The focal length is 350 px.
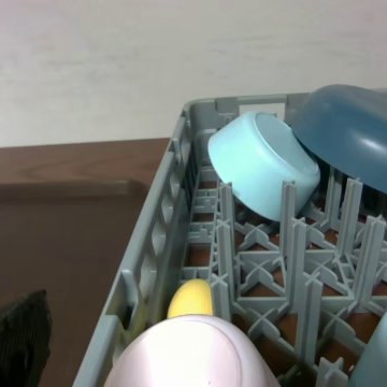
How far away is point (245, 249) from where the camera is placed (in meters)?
0.338

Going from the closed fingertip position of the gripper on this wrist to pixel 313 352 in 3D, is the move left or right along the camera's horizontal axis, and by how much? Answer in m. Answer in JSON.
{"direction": "right", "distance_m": 0.075}

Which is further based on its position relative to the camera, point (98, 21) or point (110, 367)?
point (98, 21)

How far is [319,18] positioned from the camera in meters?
0.507

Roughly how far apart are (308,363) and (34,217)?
36.0 cm

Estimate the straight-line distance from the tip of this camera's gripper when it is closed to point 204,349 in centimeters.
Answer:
2.2

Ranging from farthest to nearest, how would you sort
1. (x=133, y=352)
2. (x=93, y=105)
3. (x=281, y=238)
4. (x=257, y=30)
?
1. (x=93, y=105)
2. (x=257, y=30)
3. (x=281, y=238)
4. (x=133, y=352)

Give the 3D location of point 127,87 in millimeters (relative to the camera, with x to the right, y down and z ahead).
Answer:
(-109, -177, 588)

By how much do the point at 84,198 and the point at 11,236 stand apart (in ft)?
0.321

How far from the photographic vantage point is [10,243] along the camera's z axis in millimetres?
405

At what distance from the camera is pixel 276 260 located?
31.4 cm

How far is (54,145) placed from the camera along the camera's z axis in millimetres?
650

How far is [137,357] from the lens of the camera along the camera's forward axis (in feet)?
0.379

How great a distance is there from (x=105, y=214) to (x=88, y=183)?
0.083 meters

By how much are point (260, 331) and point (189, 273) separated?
3.35 inches

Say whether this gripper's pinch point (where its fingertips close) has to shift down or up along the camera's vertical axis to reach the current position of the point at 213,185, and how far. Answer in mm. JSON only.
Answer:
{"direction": "up", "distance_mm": 45}

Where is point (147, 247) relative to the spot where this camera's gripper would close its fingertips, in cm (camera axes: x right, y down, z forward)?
(-3.6, 0.2, 14.3)

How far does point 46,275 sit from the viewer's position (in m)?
0.352

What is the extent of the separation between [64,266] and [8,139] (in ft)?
1.323

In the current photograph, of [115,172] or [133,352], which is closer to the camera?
[133,352]

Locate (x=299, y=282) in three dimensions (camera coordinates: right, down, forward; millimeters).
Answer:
(82, 69, 266)

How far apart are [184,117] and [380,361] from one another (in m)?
0.336

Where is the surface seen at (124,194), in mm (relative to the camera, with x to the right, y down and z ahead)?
(-91, 2, 471)

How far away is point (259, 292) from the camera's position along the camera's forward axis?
293 millimetres

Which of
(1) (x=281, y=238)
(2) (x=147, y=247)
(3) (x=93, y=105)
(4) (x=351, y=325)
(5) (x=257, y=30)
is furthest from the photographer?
(3) (x=93, y=105)

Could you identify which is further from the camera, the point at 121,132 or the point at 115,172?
the point at 121,132

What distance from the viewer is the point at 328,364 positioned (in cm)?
21.4
